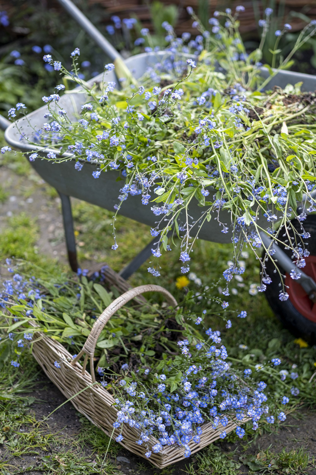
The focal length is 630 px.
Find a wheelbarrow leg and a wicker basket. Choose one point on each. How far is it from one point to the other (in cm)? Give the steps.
Wheelbarrow leg: pixel (68, 231), depth: about 182.5 cm
Wicker basket: pixel (98, 394), depth: about 138.3 cm
Gap across the image: about 38.4 cm
Depth gap = 182.5 - 138.3 = 44.2 cm
Straight-line distance = sqrt(gap across the image^2 + depth gap^2) = sqrt(38.4^2 + 44.2^2) = 58.6 cm
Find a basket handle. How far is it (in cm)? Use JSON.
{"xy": [109, 314], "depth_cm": 137.5}
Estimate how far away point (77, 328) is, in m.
1.500
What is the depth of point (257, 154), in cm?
137.0
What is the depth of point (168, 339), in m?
1.553
